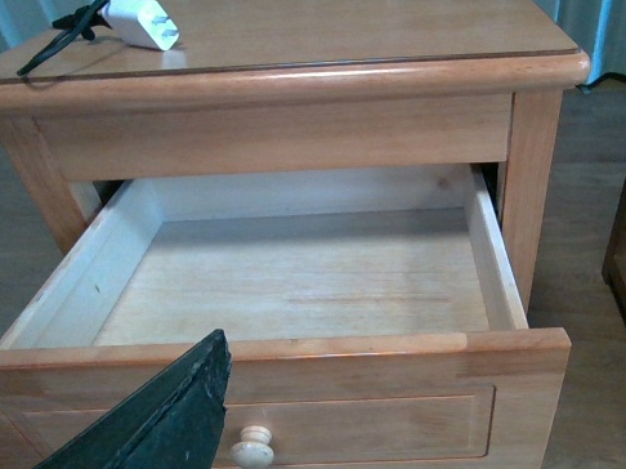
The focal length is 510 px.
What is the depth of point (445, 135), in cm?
40.7
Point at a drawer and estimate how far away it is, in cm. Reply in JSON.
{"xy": [357, 286], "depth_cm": 46.8}
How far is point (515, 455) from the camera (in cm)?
33.6
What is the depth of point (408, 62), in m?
0.370
